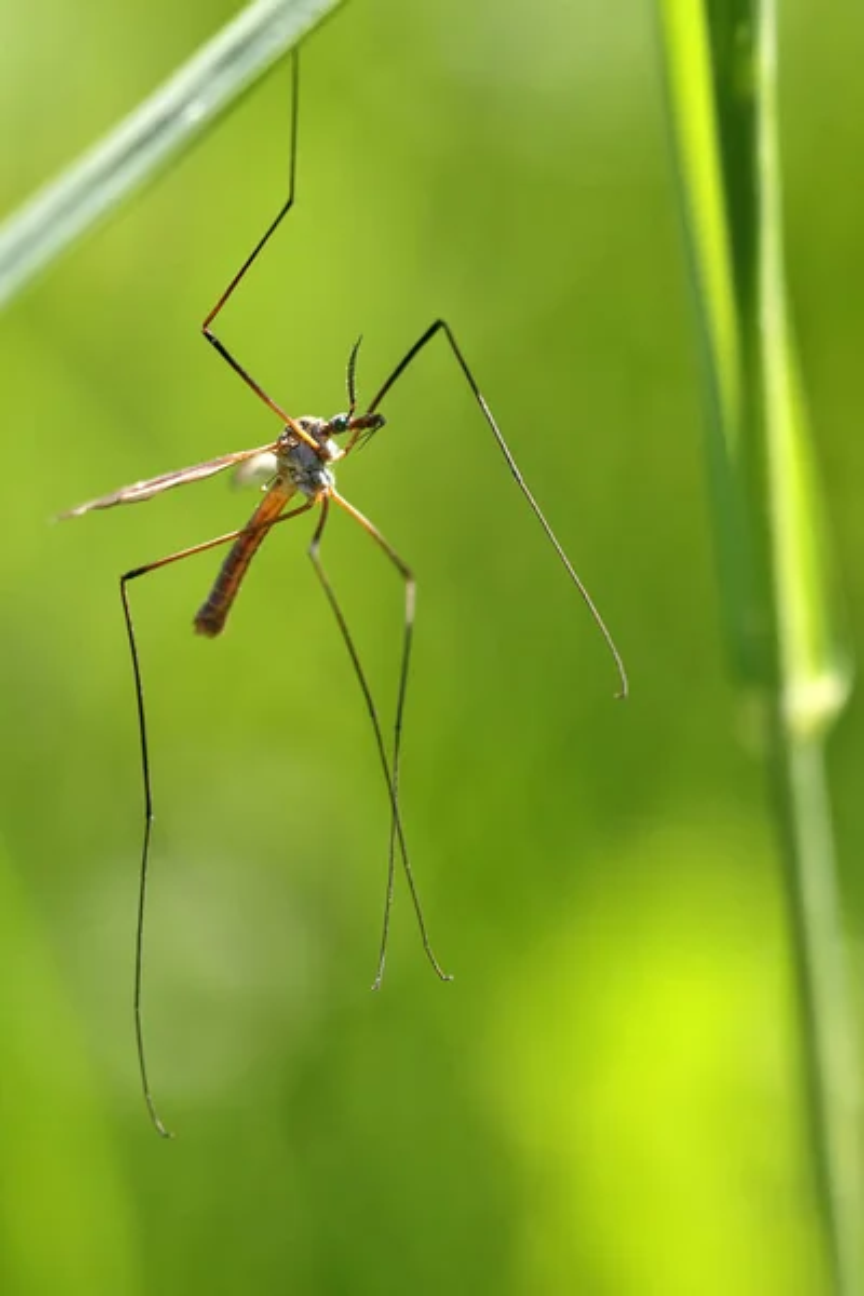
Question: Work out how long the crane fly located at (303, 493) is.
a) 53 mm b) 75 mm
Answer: a

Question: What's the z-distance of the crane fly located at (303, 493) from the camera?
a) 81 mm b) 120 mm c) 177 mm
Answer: b

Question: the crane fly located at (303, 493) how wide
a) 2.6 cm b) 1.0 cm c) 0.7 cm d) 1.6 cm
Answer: a

